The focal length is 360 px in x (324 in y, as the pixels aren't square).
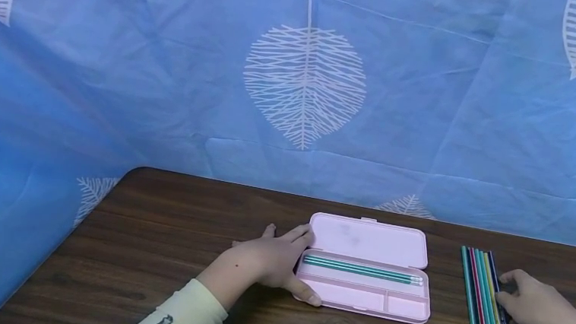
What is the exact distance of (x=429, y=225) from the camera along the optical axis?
2.125 ft

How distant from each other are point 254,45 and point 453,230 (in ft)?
1.658

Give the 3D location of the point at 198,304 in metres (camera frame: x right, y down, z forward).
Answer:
(-0.095, 0.168, 0.394)

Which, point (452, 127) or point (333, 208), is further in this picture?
point (333, 208)

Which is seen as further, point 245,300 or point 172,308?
point 245,300

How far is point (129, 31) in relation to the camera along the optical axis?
435 millimetres

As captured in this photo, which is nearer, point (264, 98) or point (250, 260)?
point (250, 260)

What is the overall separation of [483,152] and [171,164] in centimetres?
53.2

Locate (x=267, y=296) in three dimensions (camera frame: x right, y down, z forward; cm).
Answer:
(-3.0, 21.9, 53.5)

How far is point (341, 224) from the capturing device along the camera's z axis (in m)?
0.631

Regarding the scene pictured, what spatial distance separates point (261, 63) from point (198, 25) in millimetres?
86

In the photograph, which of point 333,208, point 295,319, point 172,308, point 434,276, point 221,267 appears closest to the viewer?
point 172,308

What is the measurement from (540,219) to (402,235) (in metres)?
0.232

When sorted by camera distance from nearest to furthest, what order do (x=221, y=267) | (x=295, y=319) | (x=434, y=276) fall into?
(x=221, y=267)
(x=295, y=319)
(x=434, y=276)

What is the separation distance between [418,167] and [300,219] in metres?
0.225

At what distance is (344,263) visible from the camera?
22.29 inches

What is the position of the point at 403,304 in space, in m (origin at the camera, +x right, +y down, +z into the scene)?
(0.169, 0.230, 0.514)

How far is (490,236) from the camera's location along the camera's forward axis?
651 millimetres

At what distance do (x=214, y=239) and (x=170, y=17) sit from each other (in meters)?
0.369

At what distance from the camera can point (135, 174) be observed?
72.4cm

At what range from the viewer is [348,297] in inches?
20.42

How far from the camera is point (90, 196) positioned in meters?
0.633

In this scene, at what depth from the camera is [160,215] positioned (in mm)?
646
